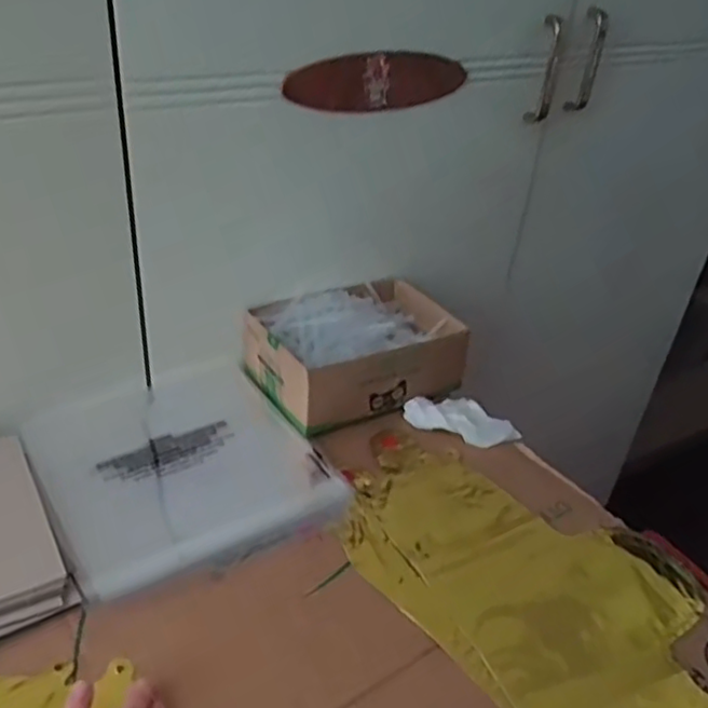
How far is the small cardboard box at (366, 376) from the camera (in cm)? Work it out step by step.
Opposite edges: (252, 379), (465, 325)
Real size ≈ 21.2 cm
Size in pixels = sqrt((465 - 252)^2 + (379 - 325)^2) = 220 px
Focal length ≈ 710 px
Distance = focal length * real size / size in pixels = 710 * 21.2 / 220 = 68.4 cm
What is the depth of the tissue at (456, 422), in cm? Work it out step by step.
Opposite edges: (407, 402), (521, 437)
Real size ≈ 11.1 cm
Size in pixels = sqrt((521 - 407)^2 + (437 - 402)^2) = 119 px
Distance = focal length * real size / size in pixels = 710 * 11.1 / 119 = 66.2 cm
